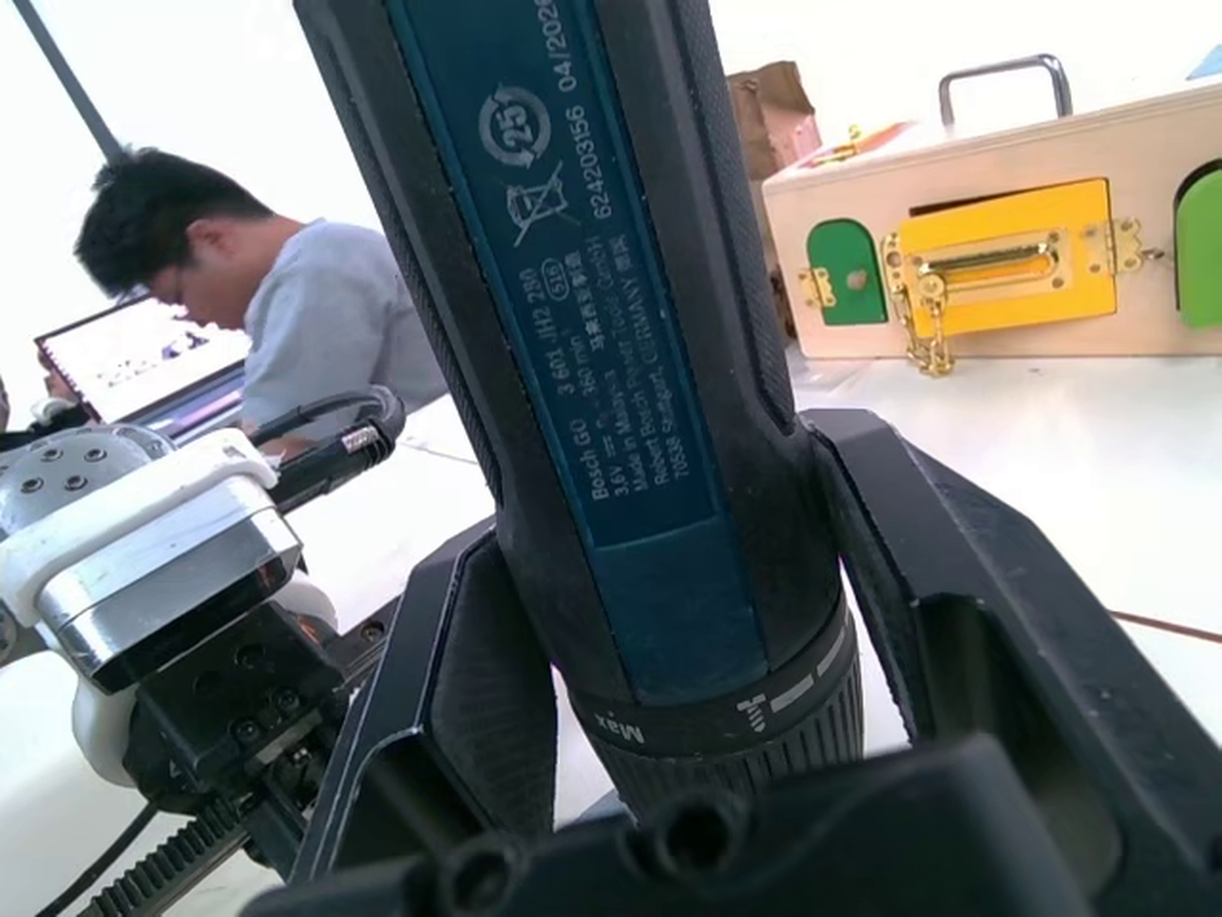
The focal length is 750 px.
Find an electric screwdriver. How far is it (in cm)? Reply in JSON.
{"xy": [558, 180], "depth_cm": 6.0}
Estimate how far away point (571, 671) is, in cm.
8.2
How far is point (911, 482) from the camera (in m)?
0.067
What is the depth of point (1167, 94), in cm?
32.5
